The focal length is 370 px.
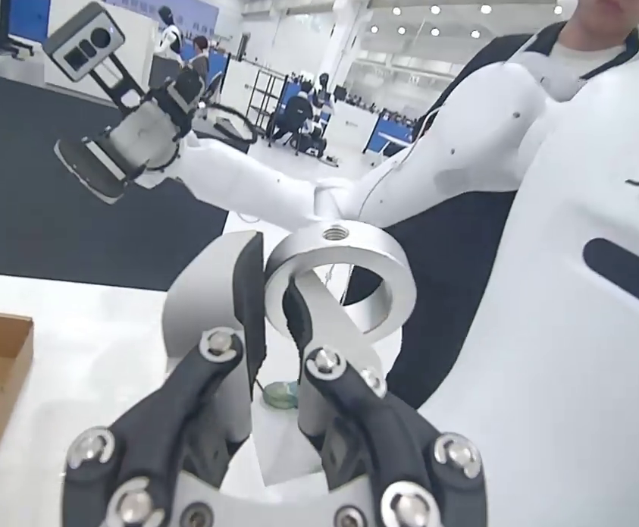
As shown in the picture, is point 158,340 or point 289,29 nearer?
point 158,340

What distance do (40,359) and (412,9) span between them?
26.080 ft

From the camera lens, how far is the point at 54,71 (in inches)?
34.61

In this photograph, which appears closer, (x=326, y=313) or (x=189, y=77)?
(x=326, y=313)

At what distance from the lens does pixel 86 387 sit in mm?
418

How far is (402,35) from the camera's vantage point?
6748 mm

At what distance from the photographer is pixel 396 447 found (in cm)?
7.3

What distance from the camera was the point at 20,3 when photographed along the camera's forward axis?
4.563 meters

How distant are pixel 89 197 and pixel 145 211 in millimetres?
163

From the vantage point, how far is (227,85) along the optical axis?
6.312 metres

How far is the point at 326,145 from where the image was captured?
270.93 inches

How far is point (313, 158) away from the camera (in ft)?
21.140

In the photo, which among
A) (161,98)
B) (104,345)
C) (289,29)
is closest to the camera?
(161,98)

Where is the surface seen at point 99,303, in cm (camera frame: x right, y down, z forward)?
(-35.5, 6.5, 54.5)

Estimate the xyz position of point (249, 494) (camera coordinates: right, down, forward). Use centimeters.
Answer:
(-7.8, 26.1, 39.4)

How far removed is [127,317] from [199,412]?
55.0cm

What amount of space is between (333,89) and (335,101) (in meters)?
0.319
